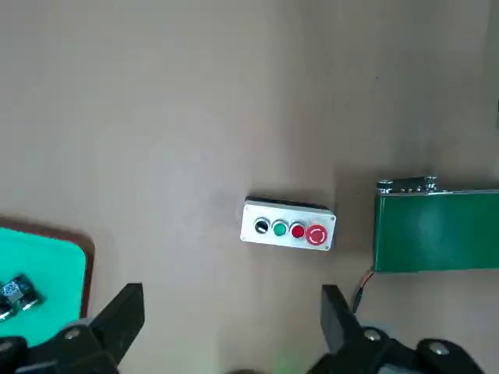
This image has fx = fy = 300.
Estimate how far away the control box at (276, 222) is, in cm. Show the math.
Actual size ≈ 17.0 cm
Endpoints: (242, 218), (334, 229)
Apparent size = √((334 - 242)² + (229 - 218)²) = 93 px
Distance from the camera = focal length · actual size / apparent size = 300 · 17.0 / 93 = 54.8 cm
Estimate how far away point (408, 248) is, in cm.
57.3
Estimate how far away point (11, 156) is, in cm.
59.4
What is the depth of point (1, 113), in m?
0.577
